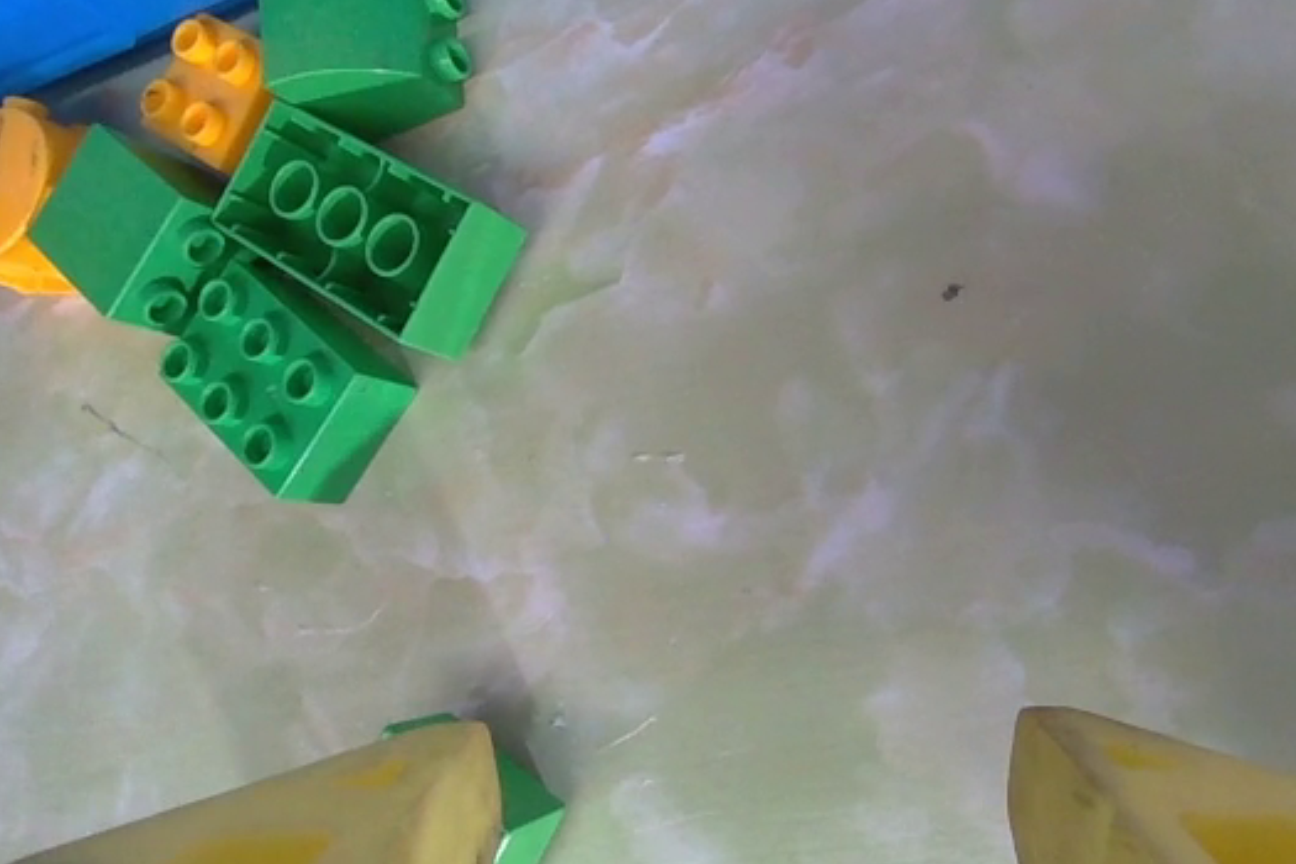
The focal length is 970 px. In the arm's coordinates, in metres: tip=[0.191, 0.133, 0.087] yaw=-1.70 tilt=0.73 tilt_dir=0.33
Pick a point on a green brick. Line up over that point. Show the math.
Green brick: at (265, 366)
Spot straight below the gripper: (921, 683)
Error right in the image ≈ -0.129 m
Error up in the image ≈ 0.065 m
Image right, in the arm's axes = (cos(yaw), sin(yaw)) = (cos(-1.70), sin(-1.70)) = (-0.129, -0.992)
Image up, in the arm's axes = (-sin(yaw), cos(yaw)) = (0.992, -0.129)
Move = error right × image right + error up × image up = -0.129 × (-0.129, -0.992) + 0.065 × (0.992, -0.129) = (0.081, 0.120) m
Goal = tip + move = (0.191, 0.133) + (0.081, 0.120) = (0.272, 0.253) m
Length of the move = √(0.081² + 0.120²) = 0.145 m
Lined up before the move (within 0.02 m)? 0.145 ≥ 0.02, so no
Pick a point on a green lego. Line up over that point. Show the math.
Green lego: at (346, 218)
Spot straight below the gripper: (921, 683)
Error right in the image ≈ -0.113 m
Error up in the image ≈ 0.097 m
Image right, in the arm's axes = (cos(yaw), sin(yaw)) = (cos(-1.70), sin(-1.70)) = (-0.129, -0.992)
Image up, in the arm's axes = (-sin(yaw), cos(yaw)) = (0.992, -0.129)
Move = error right × image right + error up × image up = -0.113 × (-0.129, -0.992) + 0.097 × (0.992, -0.129) = (0.111, 0.100) m
Goal = tip + move = (0.191, 0.133) + (0.111, 0.100) = (0.302, 0.233) m
Length of the move = √(0.111² + 0.100²) = 0.149 m
Lined up before the move (within 0.02 m)? 0.149 ≥ 0.02, so no
